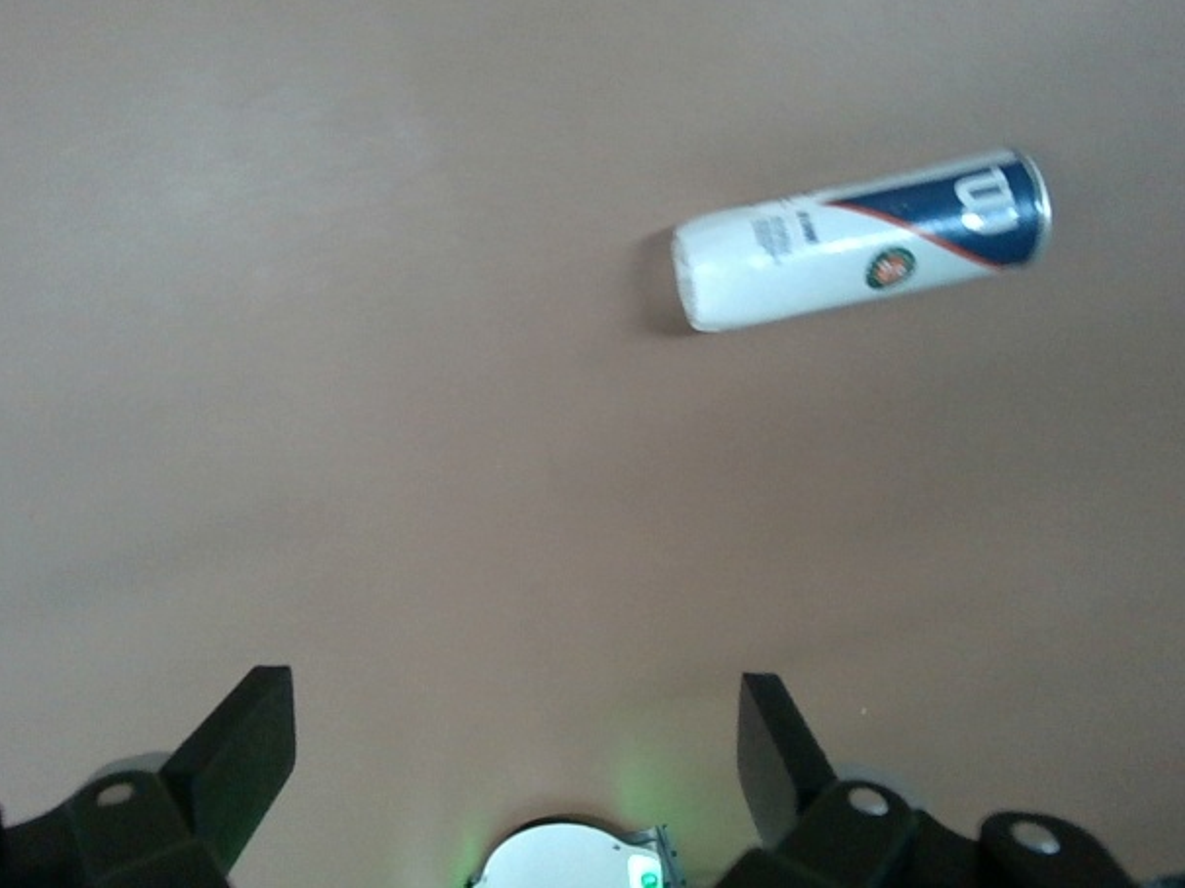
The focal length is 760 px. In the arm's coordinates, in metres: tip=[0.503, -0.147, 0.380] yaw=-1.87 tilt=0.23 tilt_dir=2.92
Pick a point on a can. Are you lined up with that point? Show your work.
Can: pixel (970, 218)
Going straight down, the gripper lands at: (539, 345)
Error right in the image ≈ 0.255 m
Error up in the image ≈ 0.086 m
Image right, in the arm's axes = (cos(yaw), sin(yaw)) = (cos(-1.87), sin(-1.87)) = (-0.295, -0.956)
Image up, in the arm's axes = (-sin(yaw), cos(yaw)) = (0.956, -0.295)
Move = error right × image right + error up × image up = 0.255 × (-0.295, -0.956) + 0.086 × (0.956, -0.295) = (0.007, -0.269) m
Goal = tip + move = (0.503, -0.147) + (0.007, -0.269) = (0.510, -0.416) m
Length of the move = √(0.007² + (-0.269)²) = 0.269 m
Lined up (within 0.02 m)? 0.269 ≥ 0.02, so no
